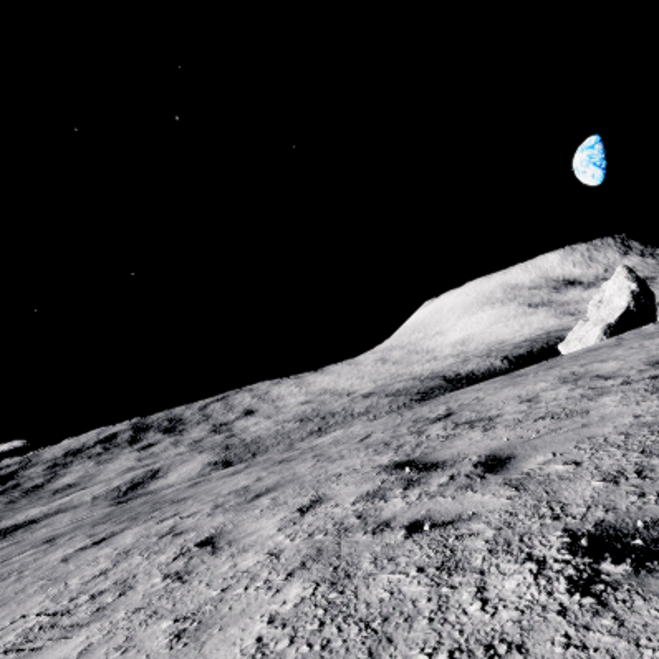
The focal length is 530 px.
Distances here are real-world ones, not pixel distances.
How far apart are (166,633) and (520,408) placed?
557cm

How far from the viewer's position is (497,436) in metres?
5.61

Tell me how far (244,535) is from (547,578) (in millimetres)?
3432

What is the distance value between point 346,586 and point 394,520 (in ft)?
3.17

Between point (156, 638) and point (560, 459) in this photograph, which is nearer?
point (156, 638)

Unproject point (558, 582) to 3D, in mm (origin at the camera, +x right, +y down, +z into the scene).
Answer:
(890, 971, 2013)

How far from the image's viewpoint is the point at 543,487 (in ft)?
10.4

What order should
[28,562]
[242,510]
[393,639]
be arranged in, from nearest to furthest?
1. [393,639]
2. [242,510]
3. [28,562]

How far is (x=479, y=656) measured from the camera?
1763 millimetres

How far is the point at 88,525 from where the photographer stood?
1248cm

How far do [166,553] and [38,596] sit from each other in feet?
4.56

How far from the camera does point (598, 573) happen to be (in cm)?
196

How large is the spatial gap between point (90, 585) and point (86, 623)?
150 centimetres

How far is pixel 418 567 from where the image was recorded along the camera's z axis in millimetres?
2661

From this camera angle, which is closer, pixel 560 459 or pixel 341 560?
pixel 341 560

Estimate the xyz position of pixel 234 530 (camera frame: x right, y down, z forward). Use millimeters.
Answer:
(-903, 1982, 5409)

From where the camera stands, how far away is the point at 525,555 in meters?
2.33

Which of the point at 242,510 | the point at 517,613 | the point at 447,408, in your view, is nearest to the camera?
the point at 517,613

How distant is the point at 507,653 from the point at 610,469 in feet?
5.83

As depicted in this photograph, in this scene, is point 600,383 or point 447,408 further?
point 447,408

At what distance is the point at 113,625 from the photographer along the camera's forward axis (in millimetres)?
3662

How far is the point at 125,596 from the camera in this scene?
432 cm

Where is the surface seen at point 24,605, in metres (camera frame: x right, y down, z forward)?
(-2.91, 2.66, 5.52)
